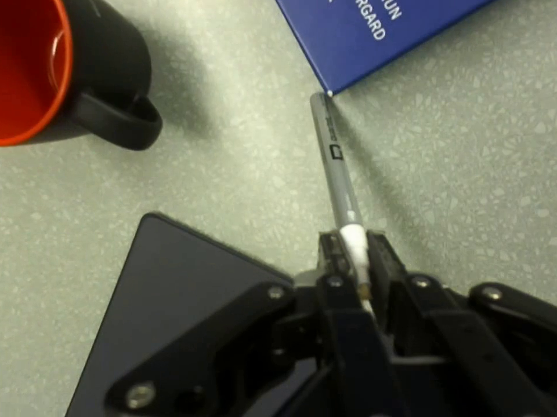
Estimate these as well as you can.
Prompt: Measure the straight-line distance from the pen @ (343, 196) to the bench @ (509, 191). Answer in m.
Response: 0.106 m

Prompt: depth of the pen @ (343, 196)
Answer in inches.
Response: 7.0 in

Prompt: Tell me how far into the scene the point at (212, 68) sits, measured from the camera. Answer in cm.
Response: 25.2 cm

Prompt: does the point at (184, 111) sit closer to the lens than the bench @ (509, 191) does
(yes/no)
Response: no

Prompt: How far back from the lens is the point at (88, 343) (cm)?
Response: 31.3 cm

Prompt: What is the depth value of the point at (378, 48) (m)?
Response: 0.195 m

